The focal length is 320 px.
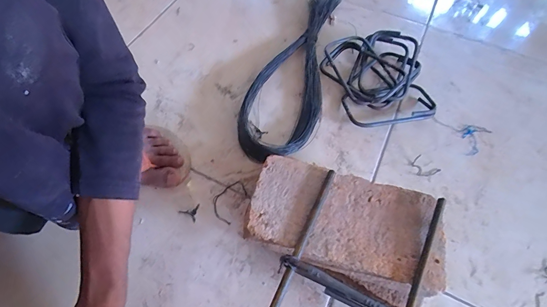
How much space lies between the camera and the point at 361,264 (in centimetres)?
33.6

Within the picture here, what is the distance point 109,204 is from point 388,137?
419mm

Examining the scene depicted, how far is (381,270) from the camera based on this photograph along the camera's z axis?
1.095 ft

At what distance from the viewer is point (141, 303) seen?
1.276 feet

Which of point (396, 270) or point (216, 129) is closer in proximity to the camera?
point (396, 270)

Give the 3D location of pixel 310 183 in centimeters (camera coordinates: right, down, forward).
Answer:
(4.2, 3.4, 37.4)

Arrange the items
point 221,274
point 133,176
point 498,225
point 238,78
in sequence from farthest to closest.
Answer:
point 238,78 > point 498,225 > point 221,274 > point 133,176

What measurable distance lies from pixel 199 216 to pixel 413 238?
264 millimetres

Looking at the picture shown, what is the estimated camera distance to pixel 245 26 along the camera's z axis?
62.1 cm

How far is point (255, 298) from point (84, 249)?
205 mm

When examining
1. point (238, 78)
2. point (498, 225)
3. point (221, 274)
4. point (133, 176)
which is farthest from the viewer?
point (238, 78)

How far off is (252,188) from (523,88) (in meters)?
0.521

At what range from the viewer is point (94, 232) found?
0.304 meters

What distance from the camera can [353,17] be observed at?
0.667 metres

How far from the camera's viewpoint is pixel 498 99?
22.77 inches

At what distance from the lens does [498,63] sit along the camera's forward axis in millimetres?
619

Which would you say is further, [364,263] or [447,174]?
[447,174]

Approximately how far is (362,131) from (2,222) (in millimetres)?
486

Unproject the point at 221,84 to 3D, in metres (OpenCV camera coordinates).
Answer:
(-0.092, -0.122, 0.560)

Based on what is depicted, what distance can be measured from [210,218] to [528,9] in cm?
93.0

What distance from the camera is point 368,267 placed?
1.100 feet

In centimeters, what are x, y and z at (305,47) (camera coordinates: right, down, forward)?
(5.8, -19.7, 59.7)

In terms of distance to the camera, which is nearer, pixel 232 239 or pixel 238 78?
pixel 232 239
